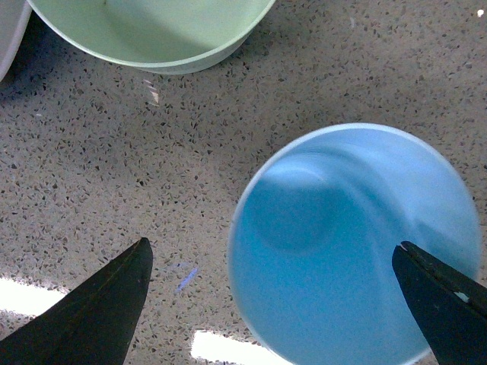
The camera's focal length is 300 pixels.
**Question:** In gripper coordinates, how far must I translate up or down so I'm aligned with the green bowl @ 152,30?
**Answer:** Up by 61 millimeters.

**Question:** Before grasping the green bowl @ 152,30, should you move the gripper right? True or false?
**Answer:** False.

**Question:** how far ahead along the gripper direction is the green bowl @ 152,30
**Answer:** 111 millimeters.

